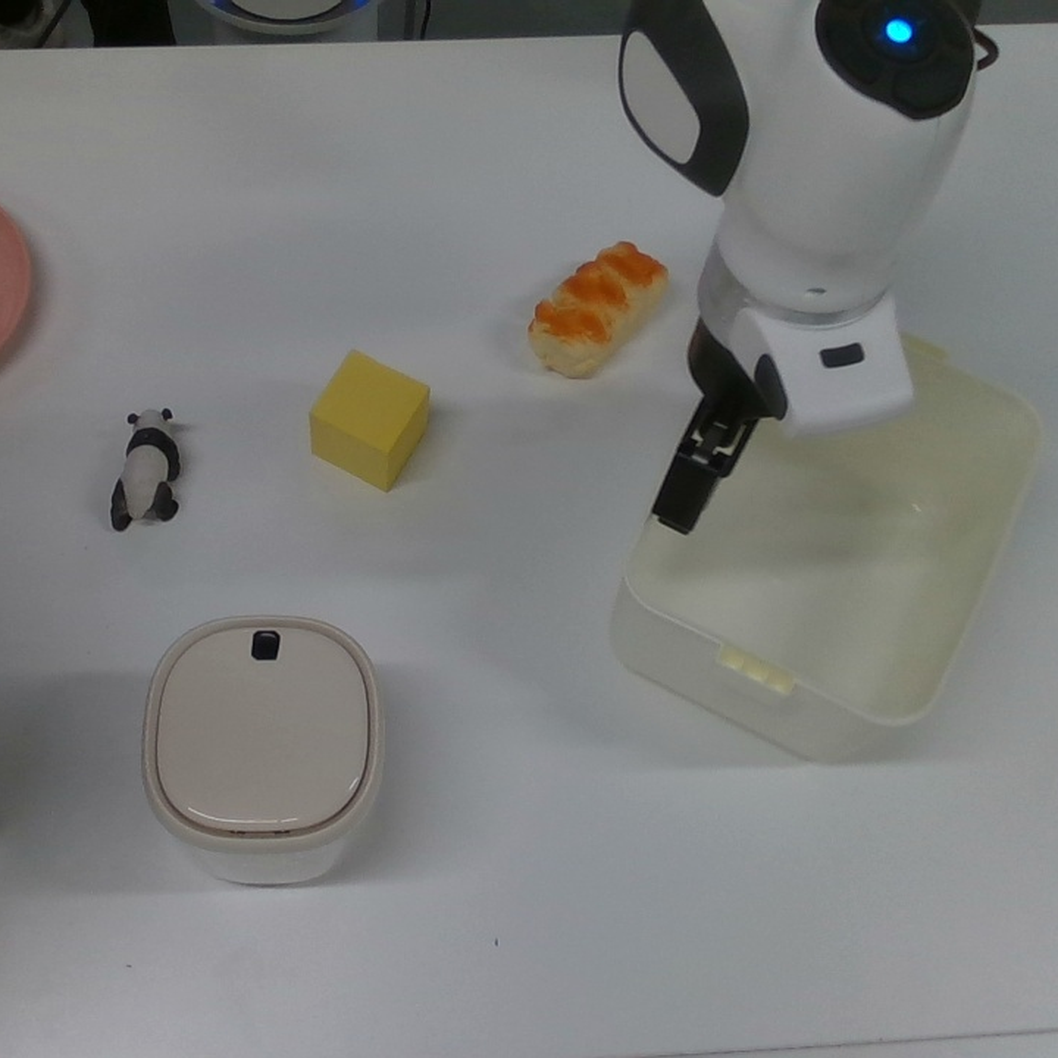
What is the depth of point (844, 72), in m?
0.531
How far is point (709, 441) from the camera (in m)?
0.734
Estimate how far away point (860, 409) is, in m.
0.635
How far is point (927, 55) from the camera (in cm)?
53.4
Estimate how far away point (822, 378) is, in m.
0.635
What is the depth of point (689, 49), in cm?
59.4
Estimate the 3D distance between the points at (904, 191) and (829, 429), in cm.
12.5
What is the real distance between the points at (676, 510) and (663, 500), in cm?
1.1
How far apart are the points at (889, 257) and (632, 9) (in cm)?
17.0
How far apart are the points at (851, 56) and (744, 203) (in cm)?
9.1
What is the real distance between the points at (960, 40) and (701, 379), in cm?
22.7
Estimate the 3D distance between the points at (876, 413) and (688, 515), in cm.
14.5
